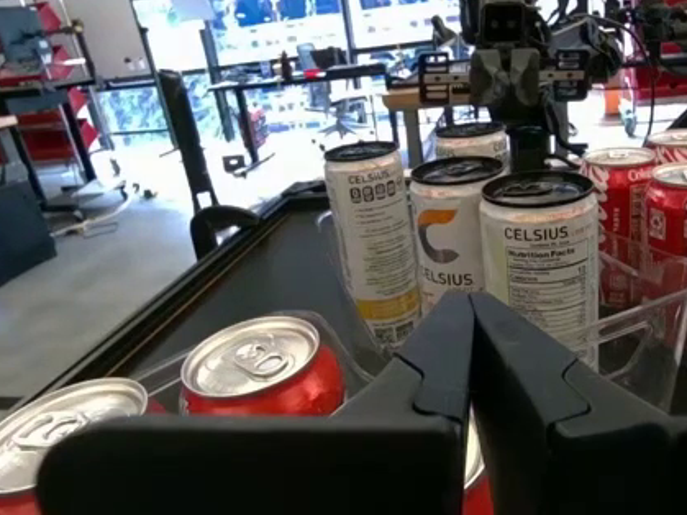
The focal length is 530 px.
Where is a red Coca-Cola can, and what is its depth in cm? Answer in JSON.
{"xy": [263, 369], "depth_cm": 23.0}
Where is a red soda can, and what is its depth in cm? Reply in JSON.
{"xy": [0, 466], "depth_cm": 18.2}
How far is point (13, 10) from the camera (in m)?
3.188
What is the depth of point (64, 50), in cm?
343.2
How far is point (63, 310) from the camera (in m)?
2.510
